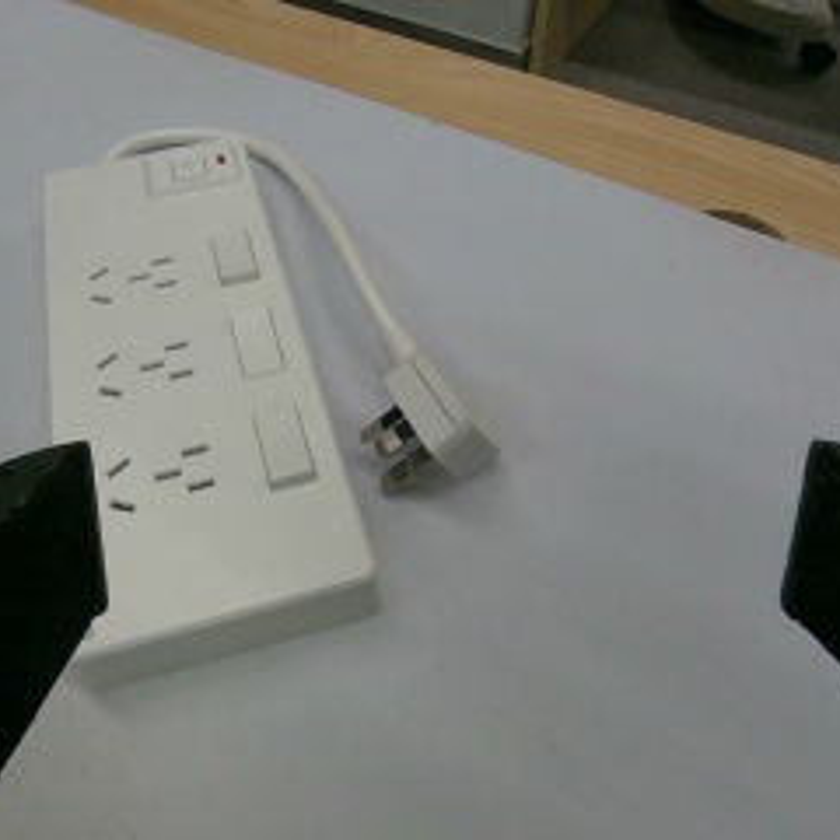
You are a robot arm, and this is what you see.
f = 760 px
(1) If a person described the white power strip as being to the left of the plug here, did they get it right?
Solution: Yes.
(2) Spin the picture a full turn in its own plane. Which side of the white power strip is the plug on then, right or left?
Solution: Right.
